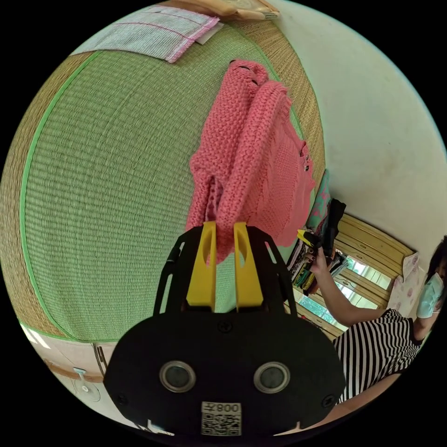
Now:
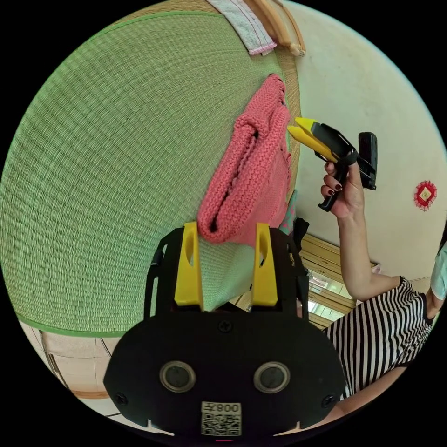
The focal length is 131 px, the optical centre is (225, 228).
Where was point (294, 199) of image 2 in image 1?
[326, 179]
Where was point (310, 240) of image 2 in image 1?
[349, 222]
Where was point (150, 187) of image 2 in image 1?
[134, 275]
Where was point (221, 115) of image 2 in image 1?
[162, 187]
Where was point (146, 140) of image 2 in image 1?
[114, 258]
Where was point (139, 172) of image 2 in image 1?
[123, 273]
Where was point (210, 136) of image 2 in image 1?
[161, 217]
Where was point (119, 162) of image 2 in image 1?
[109, 275]
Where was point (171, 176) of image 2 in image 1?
[144, 264]
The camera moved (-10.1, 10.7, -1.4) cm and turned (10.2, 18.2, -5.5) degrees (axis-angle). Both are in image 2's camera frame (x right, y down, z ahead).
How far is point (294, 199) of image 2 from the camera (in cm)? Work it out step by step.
In image 1: (326, 179)
Lens distortion: too large to triangulate
Estimated depth ≈ 92.4 cm
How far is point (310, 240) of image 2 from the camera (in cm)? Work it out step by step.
In image 1: (349, 222)
Lens distortion: too large to triangulate
Estimated depth ≈ 142.9 cm
